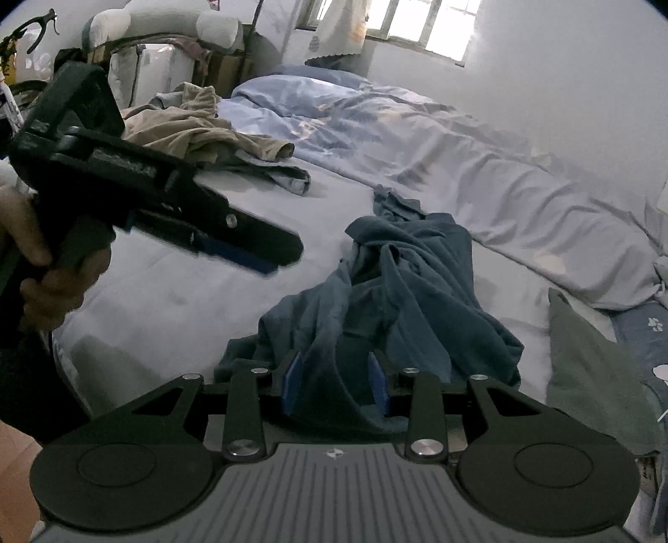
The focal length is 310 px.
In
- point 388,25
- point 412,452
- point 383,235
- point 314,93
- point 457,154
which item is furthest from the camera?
point 388,25

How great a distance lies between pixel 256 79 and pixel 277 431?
140.2 centimetres

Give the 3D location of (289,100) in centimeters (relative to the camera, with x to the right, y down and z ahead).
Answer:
(-16.6, -68.5, 103.0)

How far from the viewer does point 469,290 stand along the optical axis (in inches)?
13.77

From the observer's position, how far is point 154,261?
31.8 cm

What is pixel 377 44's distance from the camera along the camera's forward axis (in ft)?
3.873

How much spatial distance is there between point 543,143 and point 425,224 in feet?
3.640

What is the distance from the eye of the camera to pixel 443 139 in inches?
33.81

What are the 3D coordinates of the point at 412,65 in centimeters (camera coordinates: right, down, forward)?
(36.4, -100.5, 116.2)

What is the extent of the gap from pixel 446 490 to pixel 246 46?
192.5cm

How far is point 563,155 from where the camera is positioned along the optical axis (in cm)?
100.9

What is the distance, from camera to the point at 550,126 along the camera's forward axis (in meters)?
0.987

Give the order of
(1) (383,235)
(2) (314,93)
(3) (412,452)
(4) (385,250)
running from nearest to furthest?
(3) (412,452) → (4) (385,250) → (1) (383,235) → (2) (314,93)

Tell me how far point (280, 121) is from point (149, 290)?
825 mm

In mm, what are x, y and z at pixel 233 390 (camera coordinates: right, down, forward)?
(-29, 32, 84)

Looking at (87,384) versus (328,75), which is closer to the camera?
(87,384)

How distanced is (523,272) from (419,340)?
51.1cm

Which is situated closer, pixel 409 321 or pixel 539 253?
pixel 409 321

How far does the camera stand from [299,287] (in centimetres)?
35.1

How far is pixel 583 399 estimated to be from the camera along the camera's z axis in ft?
0.909

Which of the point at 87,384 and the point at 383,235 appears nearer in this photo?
the point at 87,384

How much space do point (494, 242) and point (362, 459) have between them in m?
0.738

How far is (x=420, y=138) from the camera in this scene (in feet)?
2.834
